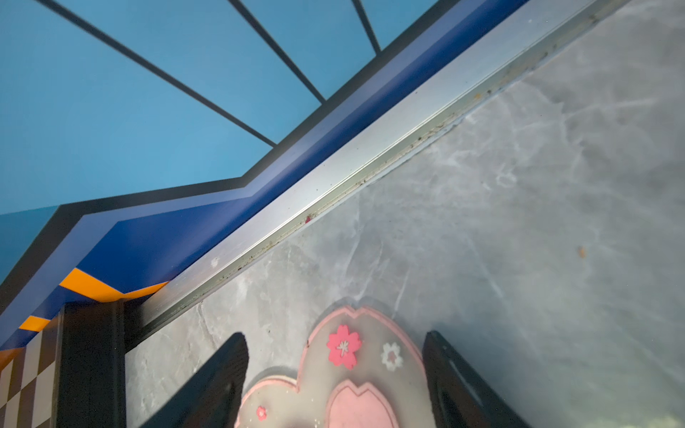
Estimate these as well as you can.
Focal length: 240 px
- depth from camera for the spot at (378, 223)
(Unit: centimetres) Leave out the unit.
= 11.9
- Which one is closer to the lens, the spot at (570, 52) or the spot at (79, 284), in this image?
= spot at (570, 52)
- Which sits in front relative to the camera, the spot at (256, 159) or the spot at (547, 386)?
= spot at (547, 386)
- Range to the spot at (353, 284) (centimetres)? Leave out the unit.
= 11.9
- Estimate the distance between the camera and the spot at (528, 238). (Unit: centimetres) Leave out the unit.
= 8.9
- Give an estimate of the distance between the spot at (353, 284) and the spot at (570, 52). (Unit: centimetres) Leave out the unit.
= 12.7
